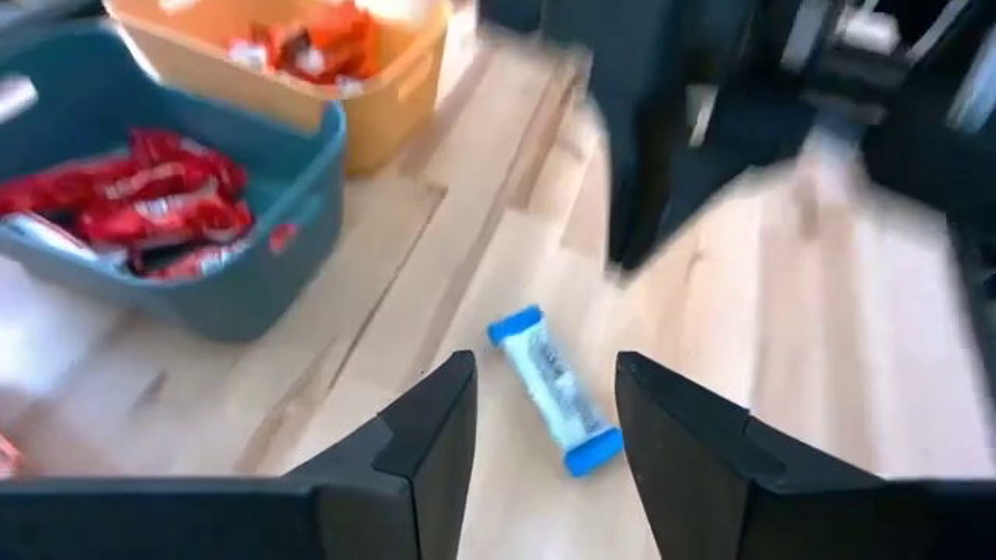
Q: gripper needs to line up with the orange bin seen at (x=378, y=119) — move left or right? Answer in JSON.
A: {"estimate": "left"}
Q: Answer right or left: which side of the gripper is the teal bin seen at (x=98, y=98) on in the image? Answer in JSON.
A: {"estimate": "left"}
